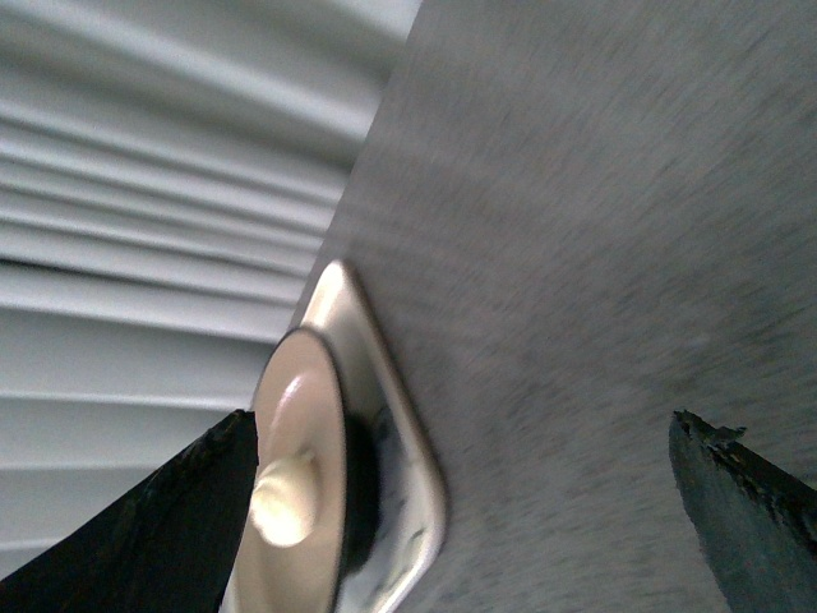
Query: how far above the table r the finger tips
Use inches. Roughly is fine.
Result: around 4in
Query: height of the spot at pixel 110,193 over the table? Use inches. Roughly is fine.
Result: around 8in
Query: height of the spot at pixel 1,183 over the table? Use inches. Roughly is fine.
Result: around 10in
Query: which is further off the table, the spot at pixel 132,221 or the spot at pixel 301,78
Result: the spot at pixel 132,221
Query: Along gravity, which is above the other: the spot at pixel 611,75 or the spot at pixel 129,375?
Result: the spot at pixel 129,375
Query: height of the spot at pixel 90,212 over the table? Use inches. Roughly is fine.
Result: around 8in
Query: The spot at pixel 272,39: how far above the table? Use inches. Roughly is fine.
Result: around 4in
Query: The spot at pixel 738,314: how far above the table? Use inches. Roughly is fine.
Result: around 0in
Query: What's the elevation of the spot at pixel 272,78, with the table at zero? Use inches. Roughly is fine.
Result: around 4in
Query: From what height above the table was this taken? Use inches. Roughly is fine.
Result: around 6in
